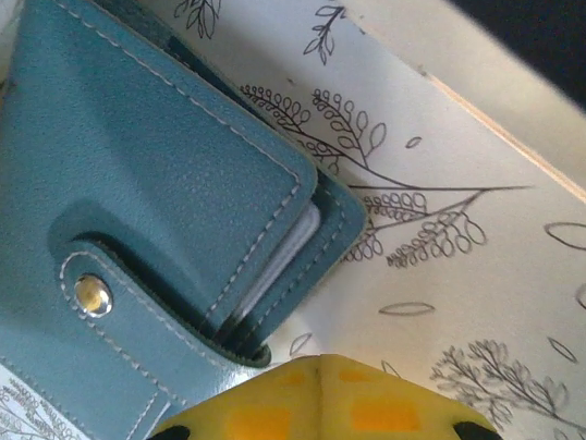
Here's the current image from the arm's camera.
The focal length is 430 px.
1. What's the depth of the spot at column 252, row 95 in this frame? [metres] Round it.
0.09
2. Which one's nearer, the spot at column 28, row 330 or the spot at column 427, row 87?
spot at column 427, row 87
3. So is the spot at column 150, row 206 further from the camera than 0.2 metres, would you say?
no
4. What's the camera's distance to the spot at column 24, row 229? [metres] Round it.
0.10
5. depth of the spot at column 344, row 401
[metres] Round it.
0.07
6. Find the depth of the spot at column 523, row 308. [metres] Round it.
0.07
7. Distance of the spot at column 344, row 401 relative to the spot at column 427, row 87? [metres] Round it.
0.06
